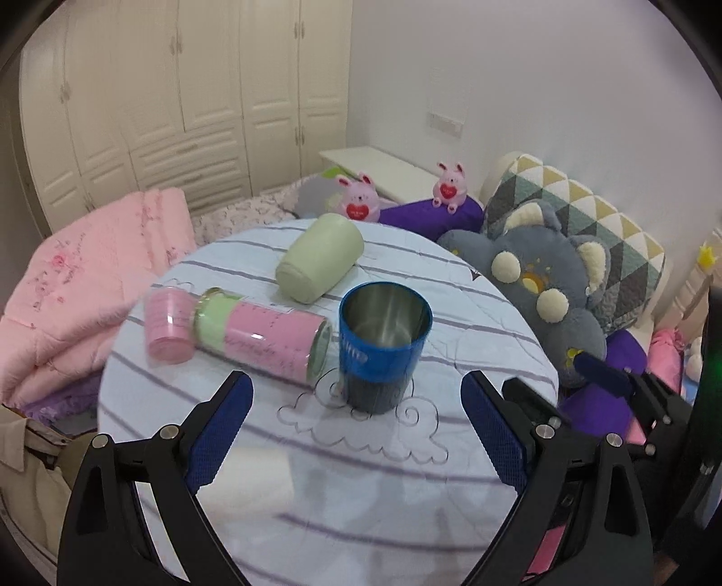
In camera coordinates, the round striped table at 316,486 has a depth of 19.1 centimetres.
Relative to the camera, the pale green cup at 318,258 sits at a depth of 31.6 centimetres.
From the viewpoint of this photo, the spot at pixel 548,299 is 61.6 centimetres away.
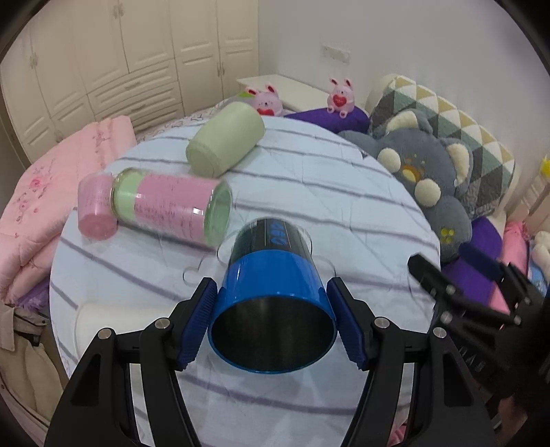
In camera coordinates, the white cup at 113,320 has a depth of 15.7 centimetres.
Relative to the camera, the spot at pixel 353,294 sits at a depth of 18.5 centimetres.
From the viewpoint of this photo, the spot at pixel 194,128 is 36.6 centimetres away.
